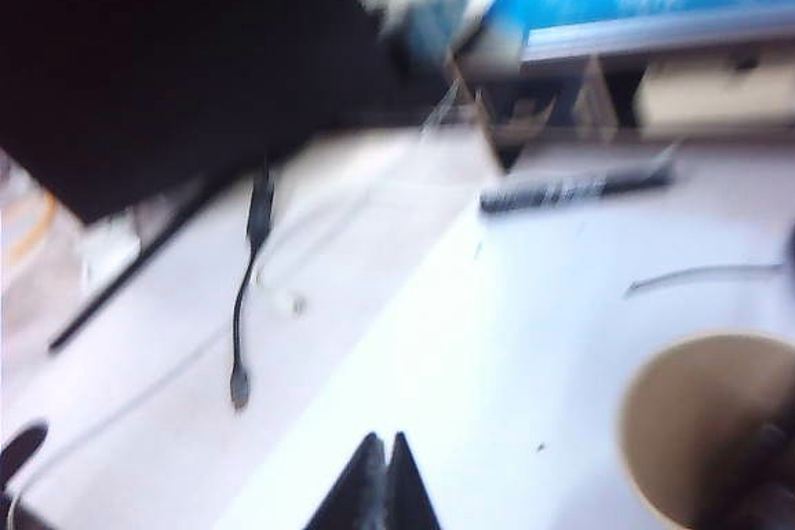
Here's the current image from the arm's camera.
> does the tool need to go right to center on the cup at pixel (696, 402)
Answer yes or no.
Yes
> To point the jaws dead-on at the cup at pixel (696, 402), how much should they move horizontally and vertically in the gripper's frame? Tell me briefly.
The gripper should go 9.3 cm right and 9.3 cm down.
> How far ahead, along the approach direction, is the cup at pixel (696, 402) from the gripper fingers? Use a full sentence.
The gripper's remaining advance to be level with the cup at pixel (696, 402) is 8.9 cm.
